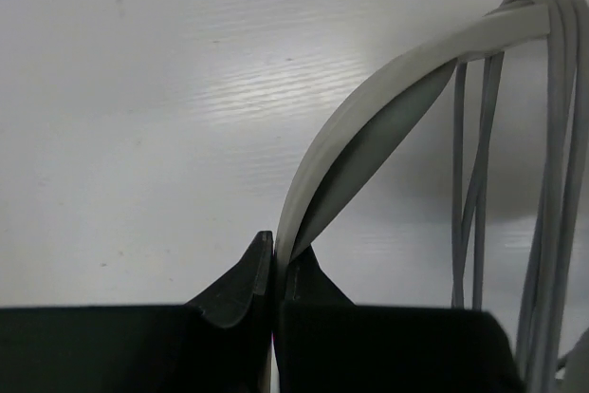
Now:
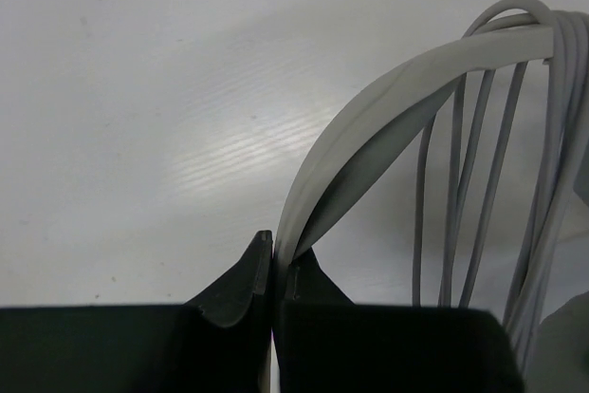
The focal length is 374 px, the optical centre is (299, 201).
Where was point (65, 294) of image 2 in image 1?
[74, 258]
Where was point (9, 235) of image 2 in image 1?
[25, 194]
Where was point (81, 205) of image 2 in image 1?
[96, 183]
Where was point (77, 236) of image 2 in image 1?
[89, 210]
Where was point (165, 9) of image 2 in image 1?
[205, 8]
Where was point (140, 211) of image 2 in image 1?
[153, 201]
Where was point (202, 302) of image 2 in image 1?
on the gripper
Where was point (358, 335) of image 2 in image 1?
on the gripper
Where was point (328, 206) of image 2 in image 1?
moved
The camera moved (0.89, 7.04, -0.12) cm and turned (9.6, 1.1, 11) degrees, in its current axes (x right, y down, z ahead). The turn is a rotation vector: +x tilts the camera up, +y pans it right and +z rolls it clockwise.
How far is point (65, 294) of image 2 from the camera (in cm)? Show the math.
Match in image 1: (74, 258)
Lens distortion: small
With the camera's turn undone = (74, 258) rotated by (-9.6, -1.1, -11) degrees = (74, 371)
Parallax in y = 371 - 294 = 77 px
Pixels from centre = 371 - 201 = 170 px
Depth = (focal length · move down - pixels from centre · move ahead) / parallax = (374 · 7.04 - 170 · (-0.12)) / 77 = (2632.96 - (-20.4)) / 77 = 2653.36 / 77 = 34.5 cm
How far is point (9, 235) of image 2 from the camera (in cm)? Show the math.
Match in image 1: (25, 194)
Lens distortion: small
With the camera's turn undone = (25, 194) rotated by (-9.6, -1.1, -11) degrees = (17, 313)
Parallax in y = 313 - 235 = 78 px
Pixels from centre = 313 - 201 = 112 px
Depth = (focal length · move down - pixels from centre · move ahead) / parallax = (374 · 7.04 - 112 · (-0.12)) / 78 = (2632.96 - (-13.44)) / 78 = 2646.4 / 78 = 33.9 cm
